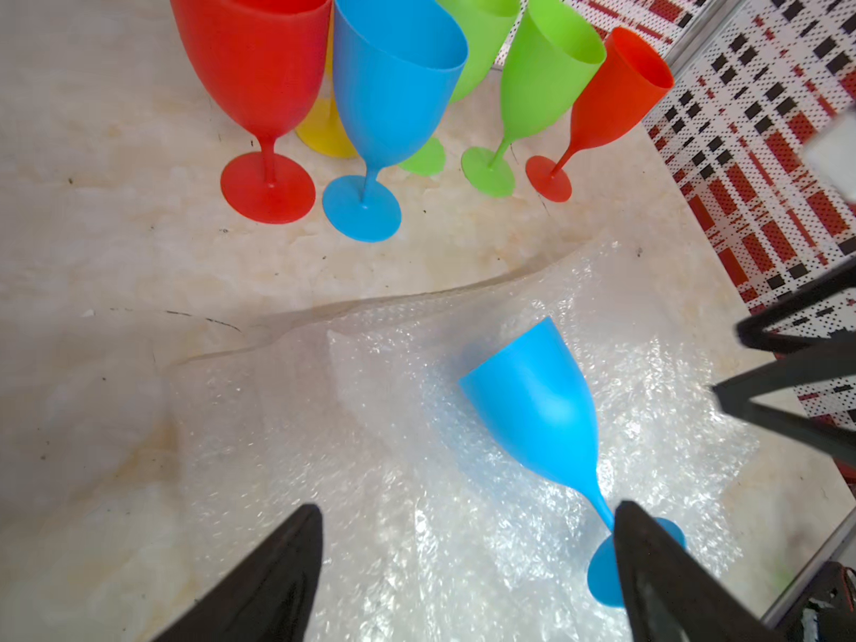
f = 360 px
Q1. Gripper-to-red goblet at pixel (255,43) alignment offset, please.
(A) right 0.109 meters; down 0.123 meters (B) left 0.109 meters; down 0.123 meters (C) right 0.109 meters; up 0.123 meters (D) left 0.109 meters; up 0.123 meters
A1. D

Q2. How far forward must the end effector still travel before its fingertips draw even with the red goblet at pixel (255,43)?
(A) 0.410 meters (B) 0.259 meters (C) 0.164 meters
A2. C

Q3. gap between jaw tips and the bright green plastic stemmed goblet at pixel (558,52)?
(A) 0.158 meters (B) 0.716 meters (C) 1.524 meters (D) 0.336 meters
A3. D

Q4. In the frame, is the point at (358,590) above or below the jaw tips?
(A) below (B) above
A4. A

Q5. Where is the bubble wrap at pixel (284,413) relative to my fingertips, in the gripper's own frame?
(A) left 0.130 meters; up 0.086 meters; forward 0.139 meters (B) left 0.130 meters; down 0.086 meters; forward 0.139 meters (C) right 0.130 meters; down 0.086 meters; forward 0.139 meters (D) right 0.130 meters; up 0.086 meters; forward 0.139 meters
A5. B

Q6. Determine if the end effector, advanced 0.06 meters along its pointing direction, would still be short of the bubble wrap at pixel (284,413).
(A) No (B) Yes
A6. B

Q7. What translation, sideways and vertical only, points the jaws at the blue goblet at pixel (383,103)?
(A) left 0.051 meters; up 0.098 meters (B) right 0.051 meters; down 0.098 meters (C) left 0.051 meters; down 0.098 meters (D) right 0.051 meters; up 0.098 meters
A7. A

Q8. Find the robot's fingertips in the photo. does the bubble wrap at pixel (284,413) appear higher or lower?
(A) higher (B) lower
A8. A

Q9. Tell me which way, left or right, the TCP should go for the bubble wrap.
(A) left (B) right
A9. A

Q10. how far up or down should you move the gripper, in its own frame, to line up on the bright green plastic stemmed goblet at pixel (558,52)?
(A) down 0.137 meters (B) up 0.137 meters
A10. B

